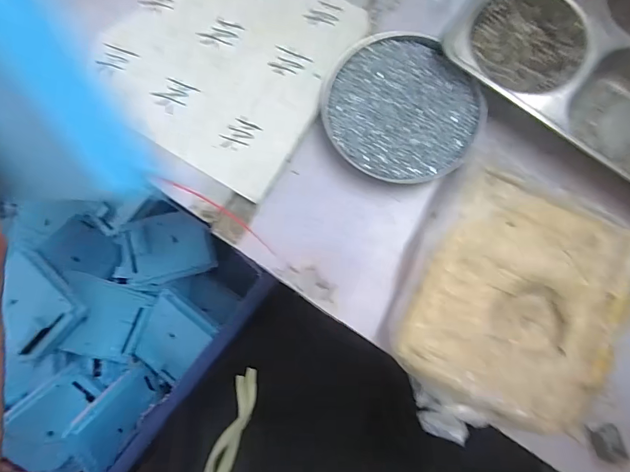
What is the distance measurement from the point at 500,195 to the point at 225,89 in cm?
26.4

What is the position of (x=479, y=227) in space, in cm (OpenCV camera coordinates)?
(13.6, -0.8, 31.8)

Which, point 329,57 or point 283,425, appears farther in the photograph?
point 283,425

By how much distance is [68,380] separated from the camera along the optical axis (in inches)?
27.06

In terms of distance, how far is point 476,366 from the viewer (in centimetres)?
30.9

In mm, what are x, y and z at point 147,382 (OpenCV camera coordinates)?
(-315, 276, 747)

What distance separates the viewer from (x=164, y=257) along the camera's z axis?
74.0 cm

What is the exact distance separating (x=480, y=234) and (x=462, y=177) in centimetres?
4.9

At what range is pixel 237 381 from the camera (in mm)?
424

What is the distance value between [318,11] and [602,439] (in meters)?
0.446

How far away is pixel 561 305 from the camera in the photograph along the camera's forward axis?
0.315m

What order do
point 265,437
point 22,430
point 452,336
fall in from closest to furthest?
point 452,336 → point 265,437 → point 22,430

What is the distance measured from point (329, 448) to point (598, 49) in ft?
1.475

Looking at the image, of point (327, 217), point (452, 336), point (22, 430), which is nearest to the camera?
point (452, 336)

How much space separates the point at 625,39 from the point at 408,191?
220 millimetres

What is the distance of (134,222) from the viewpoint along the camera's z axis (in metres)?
0.746

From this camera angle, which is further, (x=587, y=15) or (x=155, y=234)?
(x=155, y=234)

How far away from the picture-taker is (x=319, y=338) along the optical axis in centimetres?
44.6

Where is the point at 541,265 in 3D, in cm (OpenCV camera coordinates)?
(18.9, 2.4, 32.0)

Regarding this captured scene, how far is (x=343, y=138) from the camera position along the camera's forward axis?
33.3cm

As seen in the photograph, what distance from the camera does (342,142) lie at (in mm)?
333

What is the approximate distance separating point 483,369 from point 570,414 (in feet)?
0.216

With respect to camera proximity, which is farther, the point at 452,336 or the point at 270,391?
the point at 270,391
